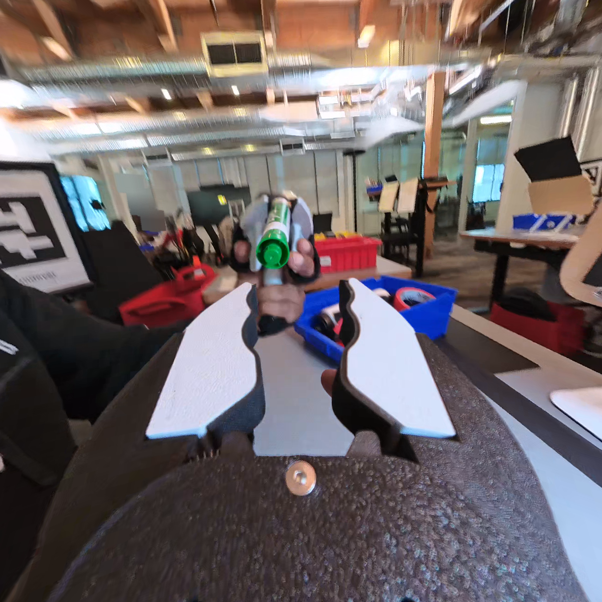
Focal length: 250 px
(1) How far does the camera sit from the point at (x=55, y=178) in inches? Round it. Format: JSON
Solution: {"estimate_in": 24}
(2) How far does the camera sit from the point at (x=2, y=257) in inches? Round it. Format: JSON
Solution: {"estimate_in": 22}
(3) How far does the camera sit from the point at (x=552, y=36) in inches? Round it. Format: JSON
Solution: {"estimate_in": 118}
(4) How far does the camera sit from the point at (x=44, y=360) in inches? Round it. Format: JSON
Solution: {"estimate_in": 13}
